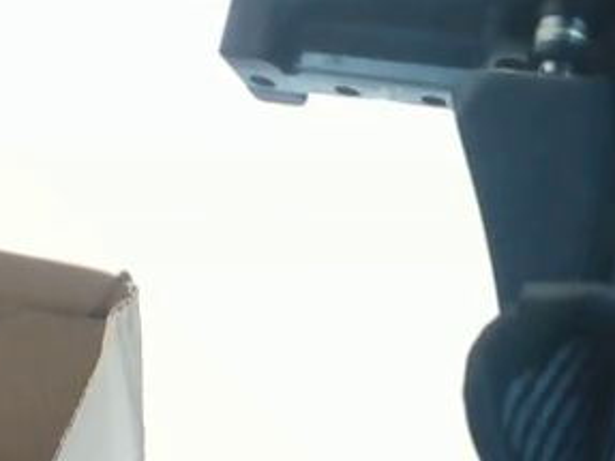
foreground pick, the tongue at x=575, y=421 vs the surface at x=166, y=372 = the tongue at x=575, y=421
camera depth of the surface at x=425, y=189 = 0.682 m
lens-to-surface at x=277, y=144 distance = 0.708 m
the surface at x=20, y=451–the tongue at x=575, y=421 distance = 0.371 m
